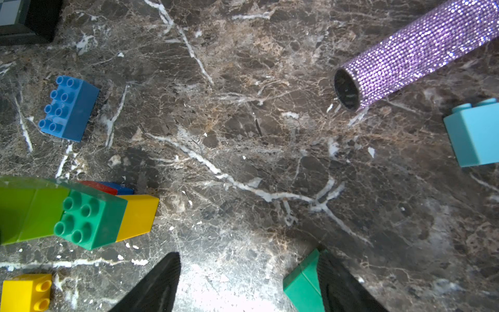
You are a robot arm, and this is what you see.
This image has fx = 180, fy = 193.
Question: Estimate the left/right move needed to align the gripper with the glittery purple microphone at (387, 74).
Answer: 0.099m right

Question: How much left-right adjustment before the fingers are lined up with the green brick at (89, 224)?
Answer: 0.109m left

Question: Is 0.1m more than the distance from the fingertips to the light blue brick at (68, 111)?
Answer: no

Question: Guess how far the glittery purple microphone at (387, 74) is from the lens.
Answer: 0.124m

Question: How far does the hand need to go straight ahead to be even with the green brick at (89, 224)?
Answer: 0.026m

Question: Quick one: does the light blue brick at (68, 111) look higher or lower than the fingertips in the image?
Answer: higher

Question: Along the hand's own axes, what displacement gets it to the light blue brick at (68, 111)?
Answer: 0.197m left, 0.047m up, 0.130m forward

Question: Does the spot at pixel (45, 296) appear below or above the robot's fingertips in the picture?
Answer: below

